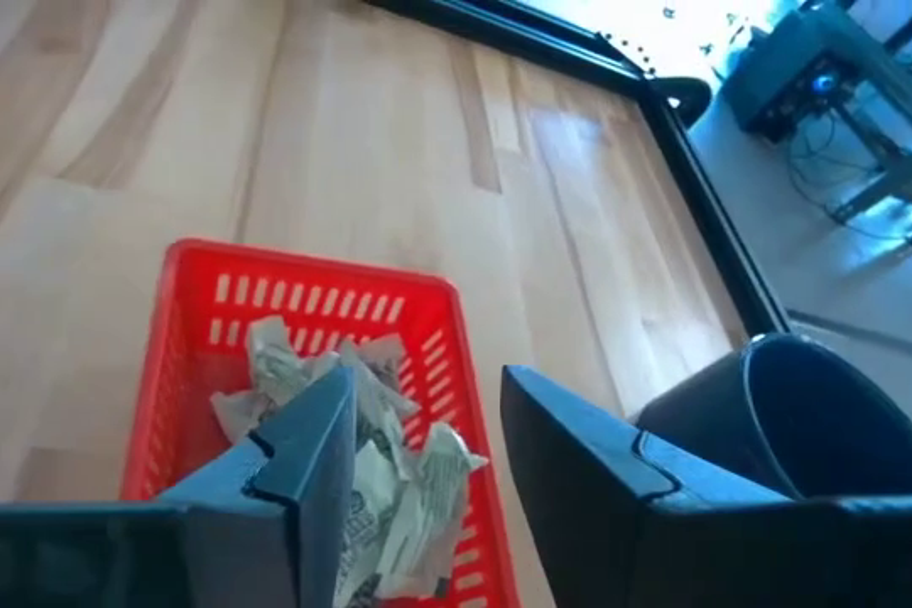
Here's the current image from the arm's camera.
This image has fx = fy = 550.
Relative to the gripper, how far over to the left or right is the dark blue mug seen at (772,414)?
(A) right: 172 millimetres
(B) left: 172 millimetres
(A) right: 172 millimetres
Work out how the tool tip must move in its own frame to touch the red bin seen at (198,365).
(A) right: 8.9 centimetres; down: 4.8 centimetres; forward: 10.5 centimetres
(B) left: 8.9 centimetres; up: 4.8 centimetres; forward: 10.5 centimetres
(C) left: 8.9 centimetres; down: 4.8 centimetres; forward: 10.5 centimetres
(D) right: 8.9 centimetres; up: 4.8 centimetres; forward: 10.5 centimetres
(C) left: 8.9 centimetres; down: 4.8 centimetres; forward: 10.5 centimetres
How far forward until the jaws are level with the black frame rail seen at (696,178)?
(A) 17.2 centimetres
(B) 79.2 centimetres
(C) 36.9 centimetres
(C) 36.9 centimetres
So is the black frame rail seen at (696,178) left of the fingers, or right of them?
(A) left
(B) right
(B) right
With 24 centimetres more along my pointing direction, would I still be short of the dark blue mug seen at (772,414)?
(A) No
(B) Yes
(A) No
